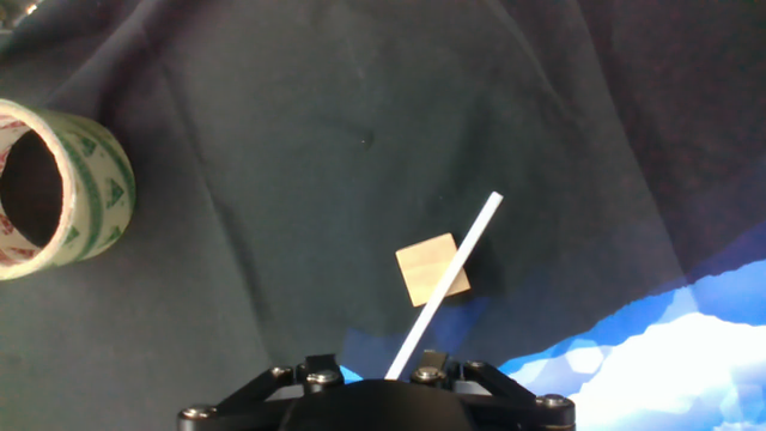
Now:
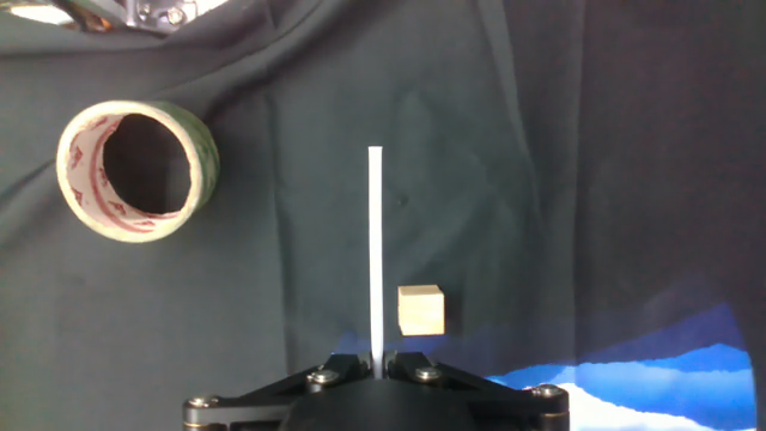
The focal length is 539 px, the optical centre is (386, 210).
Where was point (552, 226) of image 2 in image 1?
[580, 104]
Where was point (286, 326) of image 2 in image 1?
[269, 346]
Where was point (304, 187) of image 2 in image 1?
[239, 161]
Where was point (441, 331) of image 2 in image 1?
[466, 287]
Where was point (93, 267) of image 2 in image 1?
[24, 338]
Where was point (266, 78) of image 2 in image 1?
[153, 45]
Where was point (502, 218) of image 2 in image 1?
[506, 116]
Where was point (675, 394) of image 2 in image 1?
out of view
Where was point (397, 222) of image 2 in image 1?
[369, 166]
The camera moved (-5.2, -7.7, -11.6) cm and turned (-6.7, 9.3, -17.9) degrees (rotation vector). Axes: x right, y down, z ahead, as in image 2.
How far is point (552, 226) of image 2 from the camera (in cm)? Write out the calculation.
Match in image 1: (580, 104)
Lens distortion: small
Corrected for the turn = (580, 104) rotated by (6.7, -9.3, 17.9) degrees = (522, 95)
Shift in y = 95 - 226 = -131 px
Pixels from centre = 95 - 210 = -115 px
Depth = (focal length × move down - pixels from centre × move ahead) / shift = (539 × (-7.7) - (-115) × (-11.6)) / (-131) = (-4150.3 - 1334) / (-131) = -5484.3 / (-131) = 41.9 cm
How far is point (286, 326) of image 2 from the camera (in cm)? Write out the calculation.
Match in image 1: (269, 346)
Lens distortion: small
Corrected for the turn = (269, 346) rotated by (6.7, -9.3, 17.9) degrees = (149, 229)
Shift in x = 149 - 286 = -137 px
Pixels from centre = 149 - 386 = -237 px
Depth = (focal length × move right - pixels from centre × move ahead) / shift = (539 × (-5.2) - (-237) × (-11.6)) / (-137) = (-2802.8 - 2749.2) / (-137) = -5552 / (-137) = 40.5 cm
